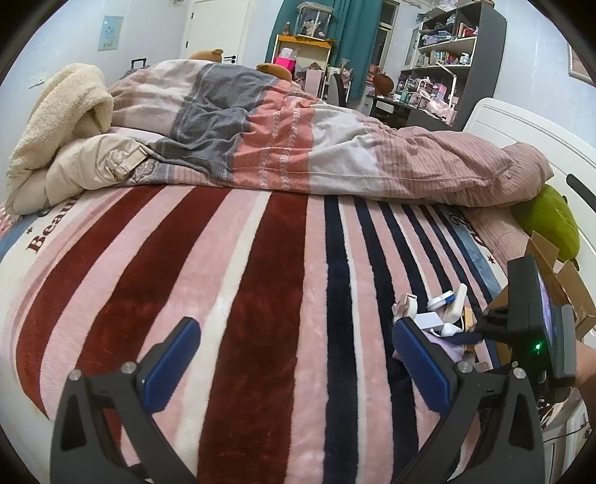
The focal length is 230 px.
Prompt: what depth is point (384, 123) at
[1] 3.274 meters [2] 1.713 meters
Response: 2

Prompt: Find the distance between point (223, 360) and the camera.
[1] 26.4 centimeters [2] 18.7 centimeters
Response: 2

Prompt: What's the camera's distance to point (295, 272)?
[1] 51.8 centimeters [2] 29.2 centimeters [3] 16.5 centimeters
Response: 2

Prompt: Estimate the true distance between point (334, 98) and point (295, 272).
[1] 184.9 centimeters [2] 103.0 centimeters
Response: 1

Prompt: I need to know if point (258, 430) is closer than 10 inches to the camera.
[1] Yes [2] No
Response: 1

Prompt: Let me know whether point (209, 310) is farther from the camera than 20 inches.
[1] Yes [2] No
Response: 2

